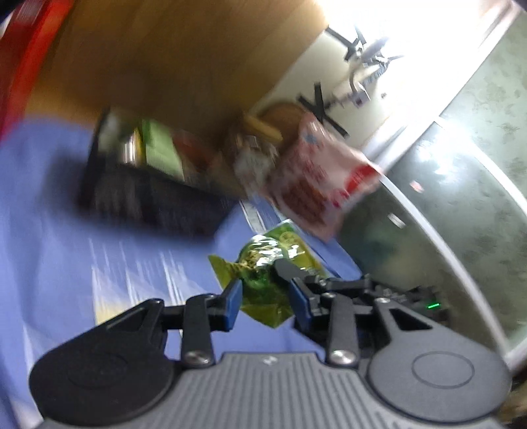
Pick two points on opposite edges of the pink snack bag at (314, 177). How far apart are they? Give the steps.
True size ~ 19.8 cm
Edge pixels: (285, 154), (352, 207)
Size in the image = sqrt((352 - 285)**2 + (207 - 154)**2) = 85 px
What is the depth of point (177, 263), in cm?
25.9
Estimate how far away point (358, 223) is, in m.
0.718
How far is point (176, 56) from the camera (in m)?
0.304
